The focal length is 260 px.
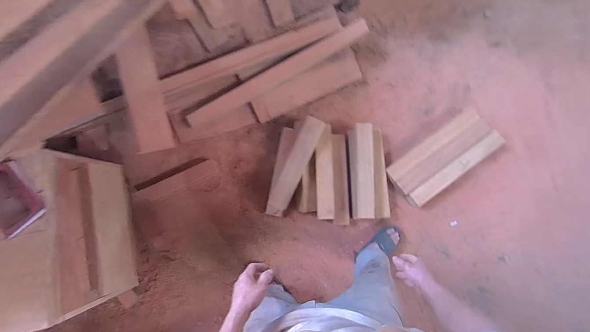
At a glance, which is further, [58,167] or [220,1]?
[220,1]

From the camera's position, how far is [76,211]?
99.9cm

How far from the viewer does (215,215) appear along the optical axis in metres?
1.371

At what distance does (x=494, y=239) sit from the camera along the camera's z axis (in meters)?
1.261

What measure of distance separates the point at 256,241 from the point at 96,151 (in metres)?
0.902

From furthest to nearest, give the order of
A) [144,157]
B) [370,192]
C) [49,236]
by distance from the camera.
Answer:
[144,157]
[370,192]
[49,236]

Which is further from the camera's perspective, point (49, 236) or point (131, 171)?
point (131, 171)

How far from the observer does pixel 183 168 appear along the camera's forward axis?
1.404 metres

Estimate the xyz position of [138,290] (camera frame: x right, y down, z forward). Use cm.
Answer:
(-76.2, 60.5, 127.9)

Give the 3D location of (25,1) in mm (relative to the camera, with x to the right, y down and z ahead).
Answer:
(-636, -386, 619)

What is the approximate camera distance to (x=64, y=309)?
856 millimetres

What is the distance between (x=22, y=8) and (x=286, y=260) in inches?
49.12

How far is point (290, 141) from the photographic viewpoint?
1.251 m

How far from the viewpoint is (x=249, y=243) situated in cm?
133.8

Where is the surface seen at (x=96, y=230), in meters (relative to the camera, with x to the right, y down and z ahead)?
(-0.818, 0.263, 1.079)

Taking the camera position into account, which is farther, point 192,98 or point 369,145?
point 192,98

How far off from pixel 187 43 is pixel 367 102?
1.019m

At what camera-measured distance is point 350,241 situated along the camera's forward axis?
130.4 cm

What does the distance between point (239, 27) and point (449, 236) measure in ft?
4.932

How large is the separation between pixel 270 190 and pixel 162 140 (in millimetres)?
545

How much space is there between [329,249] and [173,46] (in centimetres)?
136.4

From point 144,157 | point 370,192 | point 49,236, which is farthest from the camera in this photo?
point 144,157

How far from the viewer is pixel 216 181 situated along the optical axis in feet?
4.618
